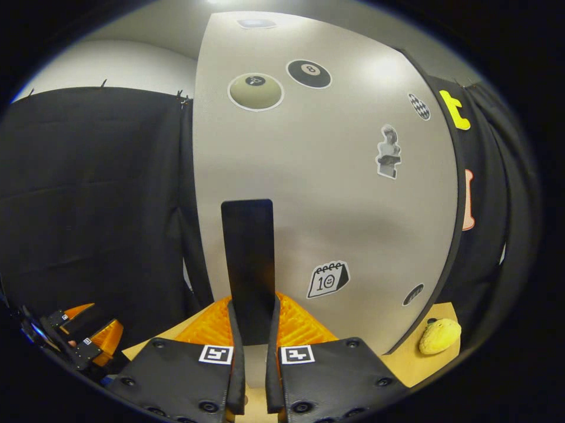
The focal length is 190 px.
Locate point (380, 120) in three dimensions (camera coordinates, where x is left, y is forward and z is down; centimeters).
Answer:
(-10.6, 15.8, -10.7)

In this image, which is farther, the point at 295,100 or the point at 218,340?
the point at 295,100

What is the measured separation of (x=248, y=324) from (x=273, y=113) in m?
0.186

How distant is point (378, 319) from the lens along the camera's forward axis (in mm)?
170

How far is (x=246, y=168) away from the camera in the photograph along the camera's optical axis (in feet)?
0.448

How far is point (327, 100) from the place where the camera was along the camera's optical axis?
0.485ft

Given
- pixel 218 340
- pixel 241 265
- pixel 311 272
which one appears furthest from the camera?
pixel 311 272

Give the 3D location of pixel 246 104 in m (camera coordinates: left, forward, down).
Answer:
(0.026, 0.132, -0.101)

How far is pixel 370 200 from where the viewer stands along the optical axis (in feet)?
0.525

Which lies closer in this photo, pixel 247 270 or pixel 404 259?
pixel 247 270

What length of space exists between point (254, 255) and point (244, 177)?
0.066 metres

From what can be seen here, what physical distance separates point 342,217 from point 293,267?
0.063 m

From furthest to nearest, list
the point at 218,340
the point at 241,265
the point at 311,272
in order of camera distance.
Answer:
the point at 311,272 > the point at 241,265 > the point at 218,340

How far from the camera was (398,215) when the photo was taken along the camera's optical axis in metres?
0.166

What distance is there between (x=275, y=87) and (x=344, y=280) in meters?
0.209

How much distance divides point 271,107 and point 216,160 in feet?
0.226

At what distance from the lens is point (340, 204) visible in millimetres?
155

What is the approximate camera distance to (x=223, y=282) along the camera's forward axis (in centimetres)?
13.8

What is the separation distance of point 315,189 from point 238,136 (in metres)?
0.076

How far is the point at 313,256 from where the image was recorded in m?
0.152

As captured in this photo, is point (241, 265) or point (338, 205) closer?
point (241, 265)

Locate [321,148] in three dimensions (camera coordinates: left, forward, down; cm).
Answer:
(-3.4, 14.8, -5.9)

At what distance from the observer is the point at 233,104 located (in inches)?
5.07
